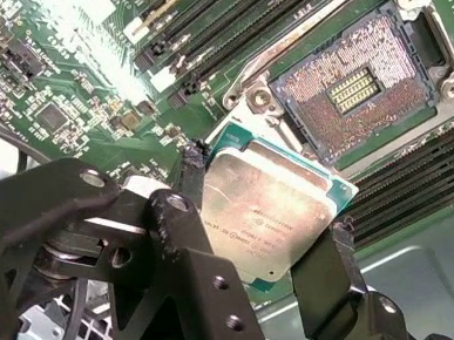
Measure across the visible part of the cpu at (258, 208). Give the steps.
Actual size: about 4.0 cm
Opposite edges: (205, 175), (313, 242)
Size in pixels = sqrt((313 - 205)^2 + (242 - 175)^2) = 127 px
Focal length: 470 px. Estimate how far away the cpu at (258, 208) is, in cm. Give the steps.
Distance from the camera = focal length * actual size / size in pixels = 470 * 4.0 / 127 = 14.8 cm
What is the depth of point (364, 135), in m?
0.218
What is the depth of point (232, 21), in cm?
18.9
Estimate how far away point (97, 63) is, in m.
0.204
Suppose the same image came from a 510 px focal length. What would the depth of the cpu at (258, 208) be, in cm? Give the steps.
Distance from the camera = focal length * actual size / size in pixels = 510 * 4.0 / 127 = 16.1 cm
